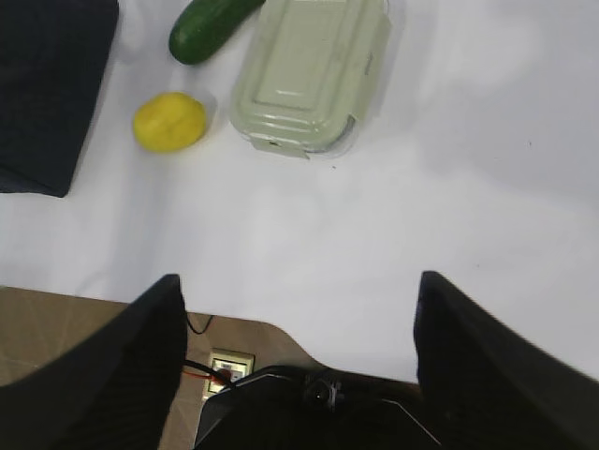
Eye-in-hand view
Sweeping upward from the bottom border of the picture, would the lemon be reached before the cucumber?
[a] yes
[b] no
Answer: a
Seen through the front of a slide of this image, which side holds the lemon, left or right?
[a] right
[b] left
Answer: b
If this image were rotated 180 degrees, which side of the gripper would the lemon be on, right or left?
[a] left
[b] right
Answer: b
